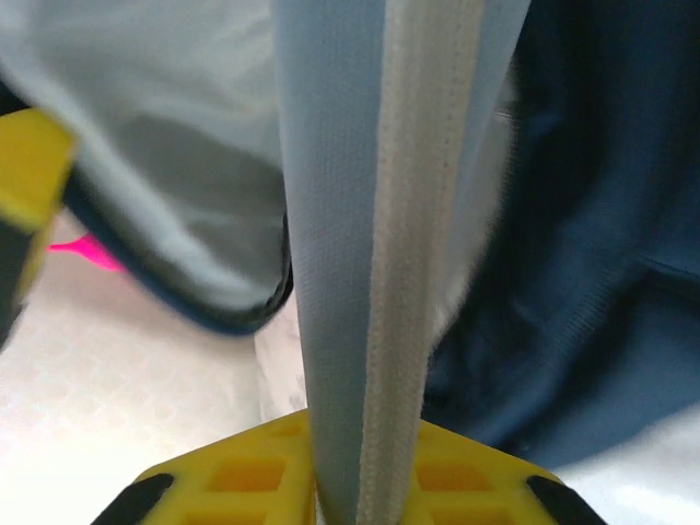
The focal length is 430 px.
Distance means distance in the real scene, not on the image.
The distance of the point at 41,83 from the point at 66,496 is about 29 in.
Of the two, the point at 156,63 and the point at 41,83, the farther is the point at 156,63.
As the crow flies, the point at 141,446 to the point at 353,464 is 31 in.
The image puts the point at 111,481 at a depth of 27 in.
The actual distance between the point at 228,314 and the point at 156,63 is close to 4 in.
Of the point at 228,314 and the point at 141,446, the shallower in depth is the point at 228,314.
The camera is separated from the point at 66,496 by 25 in.
